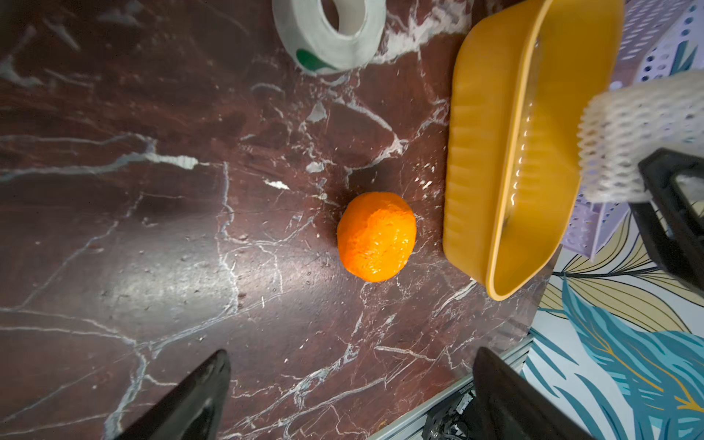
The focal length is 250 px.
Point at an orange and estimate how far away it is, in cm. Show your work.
Pixel: (377, 223)
Endpoints: (376, 192), (376, 281)
Size in the image = 281 − 192 = 89 px
Real size ≈ 5.8 cm
Depth = focal length × real size / size in the image = 250 × 5.8 / 89 = 16.3 cm
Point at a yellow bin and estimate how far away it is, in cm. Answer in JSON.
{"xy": [497, 239], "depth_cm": 20.1}
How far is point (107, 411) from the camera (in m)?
0.14
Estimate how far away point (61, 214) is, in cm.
10.8
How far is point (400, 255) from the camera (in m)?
0.17
